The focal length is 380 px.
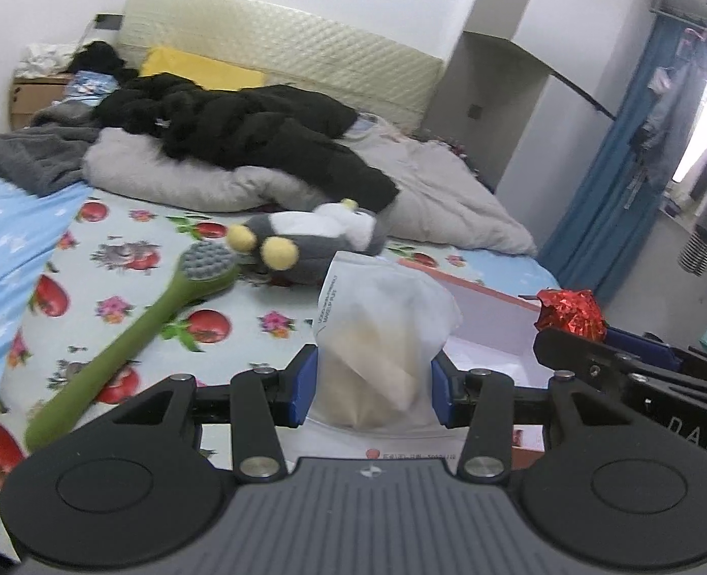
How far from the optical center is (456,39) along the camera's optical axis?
1902 millimetres

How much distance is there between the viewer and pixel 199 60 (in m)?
1.567

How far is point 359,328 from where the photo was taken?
140 mm

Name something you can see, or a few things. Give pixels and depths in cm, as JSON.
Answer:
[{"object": "green long-handled brush", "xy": [135, 340], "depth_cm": 43.4}, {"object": "fruit-print bed sheet", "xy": [135, 236], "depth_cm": 61.7}, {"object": "open pink box", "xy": [496, 325], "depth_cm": 67.3}, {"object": "frosted white pouch", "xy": [387, 340], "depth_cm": 13.8}, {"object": "crinkled red foil packet", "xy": [572, 312], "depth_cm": 17.5}]

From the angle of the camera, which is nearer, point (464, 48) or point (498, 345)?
point (498, 345)

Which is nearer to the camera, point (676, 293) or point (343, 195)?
point (343, 195)

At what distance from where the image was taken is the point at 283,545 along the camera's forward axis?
4.3 centimetres

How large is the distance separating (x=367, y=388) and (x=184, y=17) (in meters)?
2.149

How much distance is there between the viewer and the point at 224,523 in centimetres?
4.6

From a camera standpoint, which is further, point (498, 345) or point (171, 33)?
point (171, 33)

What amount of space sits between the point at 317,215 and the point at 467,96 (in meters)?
1.993

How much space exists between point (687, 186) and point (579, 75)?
3.121ft

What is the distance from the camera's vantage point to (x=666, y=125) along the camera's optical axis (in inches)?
42.45

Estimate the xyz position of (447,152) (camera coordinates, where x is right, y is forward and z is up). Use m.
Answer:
(0.392, 1.501, 0.566)

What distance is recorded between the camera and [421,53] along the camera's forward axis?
1.911 m

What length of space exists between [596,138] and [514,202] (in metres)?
0.798

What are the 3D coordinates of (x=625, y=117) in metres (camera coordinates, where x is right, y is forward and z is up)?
(1.848, 1.907, 1.142)

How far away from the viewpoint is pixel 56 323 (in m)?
0.403
